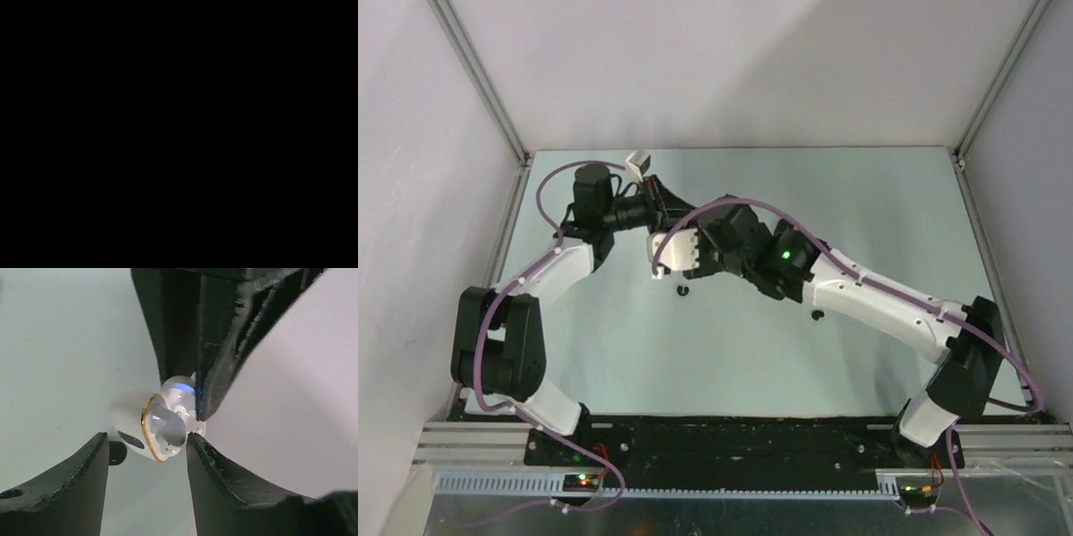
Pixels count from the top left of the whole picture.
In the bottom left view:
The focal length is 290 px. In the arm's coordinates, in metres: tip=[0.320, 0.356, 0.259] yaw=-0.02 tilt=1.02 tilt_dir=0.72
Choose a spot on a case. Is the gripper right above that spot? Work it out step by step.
Case: pixel (158, 421)
Going straight down, the gripper lands at: (134, 432)
Gap right in the picture ≈ 0.010 m
Gap up in the picture ≈ 0.005 m
Picture right, in the arm's axes = (cos(yaw), sin(yaw)) = (cos(-0.02), sin(-0.02)) = (1.000, -0.020)
Picture up, in the arm's axes = (-sin(yaw), cos(yaw)) = (0.020, 1.000)
Move = gap right × picture right + gap up × picture up = 0.010 × (1.000, -0.020) + 0.005 × (0.020, 1.000) = (0.010, 0.005) m
New position = tip + move = (0.320, 0.356) + (0.010, 0.005) = (0.330, 0.361) m
Distance to move = √(0.010² + 0.005²) = 0.011 m
Lined up (within 0.02 m)? 0.011 < 0.02, so yes
